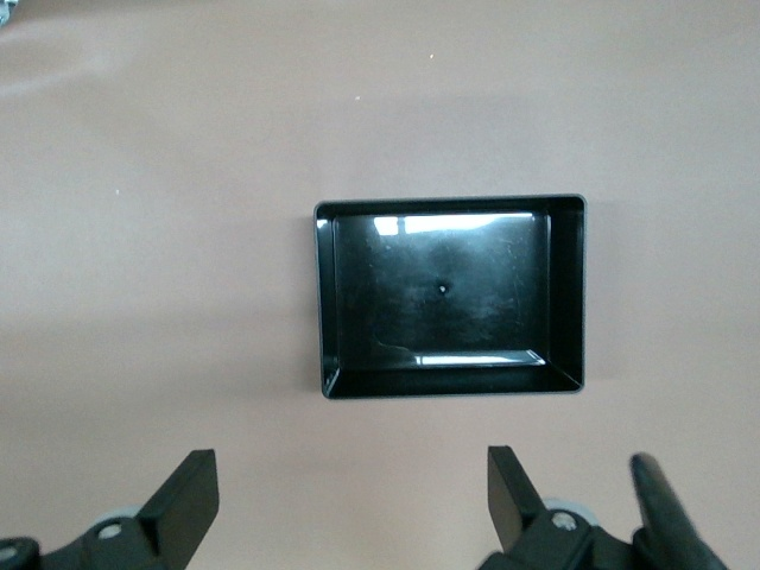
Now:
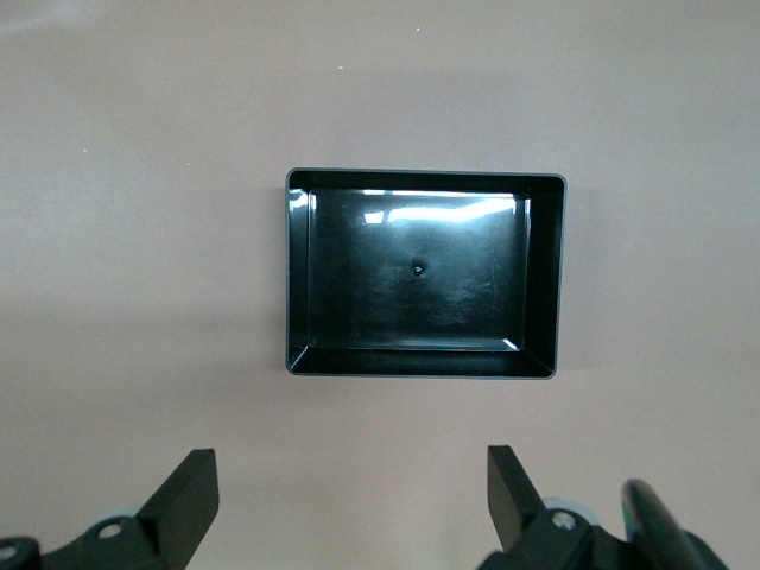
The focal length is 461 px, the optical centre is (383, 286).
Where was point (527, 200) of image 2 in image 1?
[547, 216]
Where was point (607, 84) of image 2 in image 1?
[620, 99]
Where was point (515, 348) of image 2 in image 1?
[542, 361]
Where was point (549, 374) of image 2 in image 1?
[577, 388]
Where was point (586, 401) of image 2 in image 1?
[614, 410]
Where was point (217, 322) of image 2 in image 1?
[251, 349]
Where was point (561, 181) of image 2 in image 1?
[579, 199]
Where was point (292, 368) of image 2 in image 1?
[328, 394]
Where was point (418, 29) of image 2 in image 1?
[431, 56]
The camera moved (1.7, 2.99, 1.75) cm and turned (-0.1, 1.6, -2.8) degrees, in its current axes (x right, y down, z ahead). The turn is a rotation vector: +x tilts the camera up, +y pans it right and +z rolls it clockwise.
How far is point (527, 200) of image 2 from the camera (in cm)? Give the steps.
Same point in image 1: (547, 216)
Lens distortion: small
Corrected for the turn = (547, 216) rotated by (0.1, -1.6, 2.8) degrees = (536, 224)
Parallax in y = 224 − 200 = 24 px
Pixels from centre = 224 − 286 = -62 px
Depth = (focal length × move down − pixels from centre × move ahead) ÷ parallax = (461 × 2.99 − (-62) × 1.75) ÷ 24 = (1378.39 − (-108.5)) ÷ 24 = 1486.89 ÷ 24 = 62.0 cm
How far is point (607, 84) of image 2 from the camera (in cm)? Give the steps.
Same point in image 1: (620, 99)
Lens distortion: small
Corrected for the turn = (620, 99) rotated by (0.1, -1.6, 2.8) degrees = (613, 112)
Parallax in y = 112 − 84 = 28 px
Pixels from centre = 112 − 286 = -174 px
Depth = (focal length × move down − pixels from centre × move ahead) ÷ parallax = (461 × 2.99 − (-174) × 1.75) ÷ 28 = (1378.39 − (-304.5)) ÷ 28 = 1682.89 ÷ 28 = 60.1 cm
